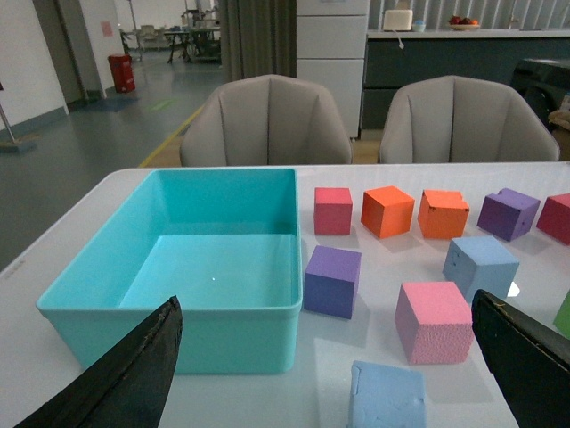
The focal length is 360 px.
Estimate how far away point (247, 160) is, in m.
1.069
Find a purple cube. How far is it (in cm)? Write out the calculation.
Location: (333, 267)
Edge pixels: (325, 313), (336, 249)
Apparent size = sqrt((336 - 325)**2 + (313 - 249)**2) = 65 px
Actual size ~ 7.8 cm
Distance from the camera = focal length * actual size / apparent size = 360 * 7.8 / 65 = 43.2 cm
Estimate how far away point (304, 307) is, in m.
0.434
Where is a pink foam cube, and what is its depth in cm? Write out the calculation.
Location: (432, 318)
Edge pixels: (433, 282), (435, 363)
Apparent size = sqrt((435 - 433)**2 + (363 - 282)**2) = 81 px
Actual size ~ 8.3 cm
Distance from the camera = focal length * actual size / apparent size = 360 * 8.3 / 81 = 36.9 cm
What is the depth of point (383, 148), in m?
0.969
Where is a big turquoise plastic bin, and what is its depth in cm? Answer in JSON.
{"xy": [208, 236], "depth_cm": 58.6}
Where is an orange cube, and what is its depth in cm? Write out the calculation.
Location: (386, 207)
Edge pixels: (384, 237), (390, 186)
Apparent size = sqrt((390 - 384)**2 + (237 - 186)**2) = 51 px
Actual size ~ 8.5 cm
Distance from the camera = focal length * actual size / apparent size = 360 * 8.5 / 51 = 60.0 cm
